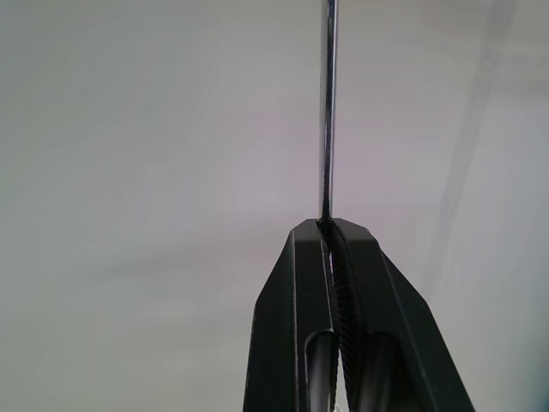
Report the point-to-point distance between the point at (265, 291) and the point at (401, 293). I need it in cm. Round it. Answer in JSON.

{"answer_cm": 3}

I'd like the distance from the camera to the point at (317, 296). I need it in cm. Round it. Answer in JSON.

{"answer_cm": 6}

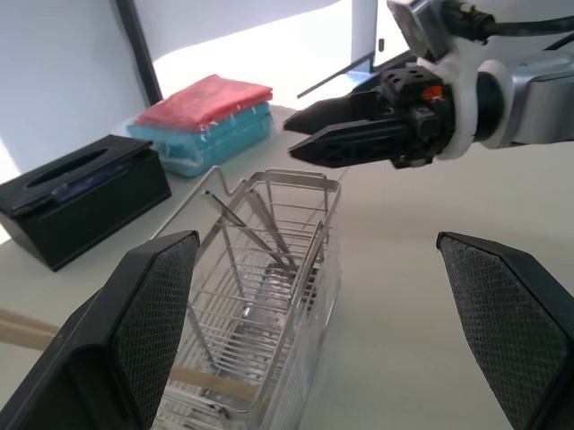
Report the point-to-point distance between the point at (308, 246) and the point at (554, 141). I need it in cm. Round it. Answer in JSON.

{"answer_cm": 17}

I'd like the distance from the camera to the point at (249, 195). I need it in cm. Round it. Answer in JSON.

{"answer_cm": 30}

